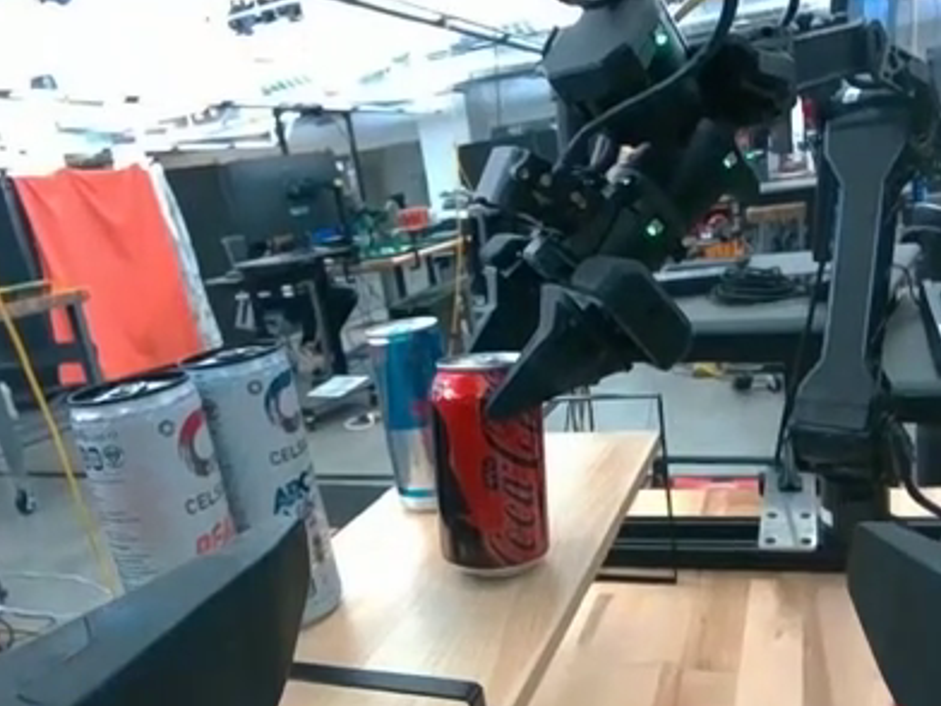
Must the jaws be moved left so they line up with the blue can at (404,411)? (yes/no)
Yes.
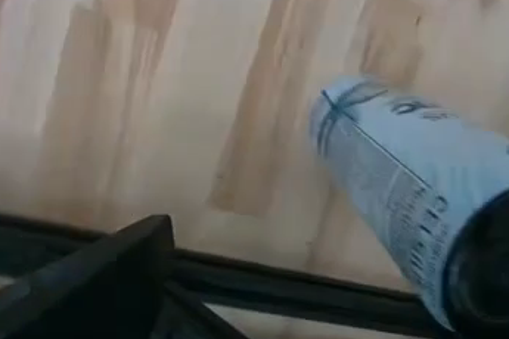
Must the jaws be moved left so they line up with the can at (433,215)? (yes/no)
No.
